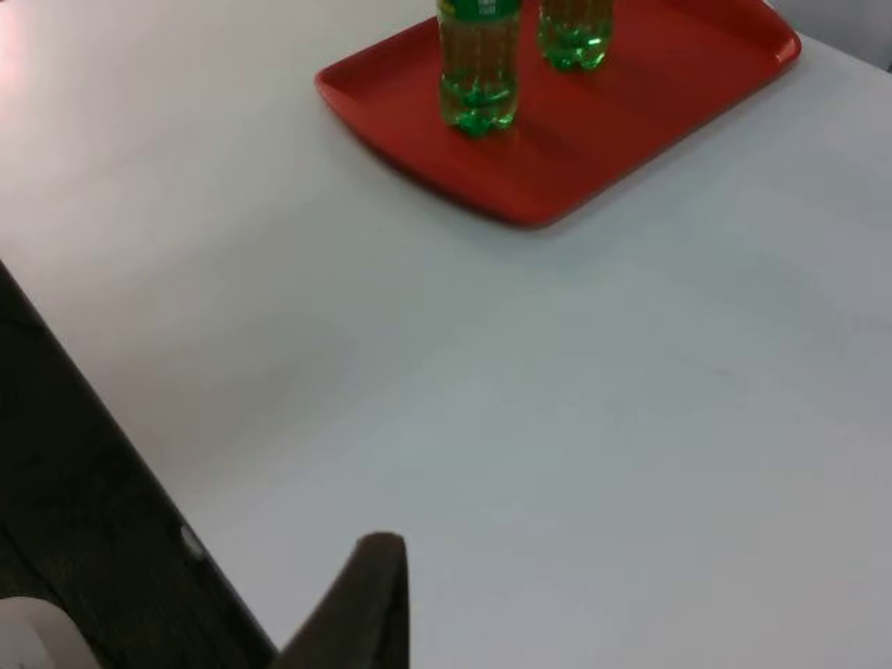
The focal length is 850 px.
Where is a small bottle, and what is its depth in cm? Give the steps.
Position in the image: (478, 28)
Opposite edges: (442, 68), (516, 68)
Span in pixels = 516 − 442 = 74 px
Physical span ≈ 5.5 cm
Distance = focal length × physical span / span in pixels = 850 × 5.5 / 74 = 63.2 cm
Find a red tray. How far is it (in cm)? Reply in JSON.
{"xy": [686, 59], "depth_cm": 73.1}
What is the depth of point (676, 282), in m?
0.561
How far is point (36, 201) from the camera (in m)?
0.626
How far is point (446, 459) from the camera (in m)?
0.473
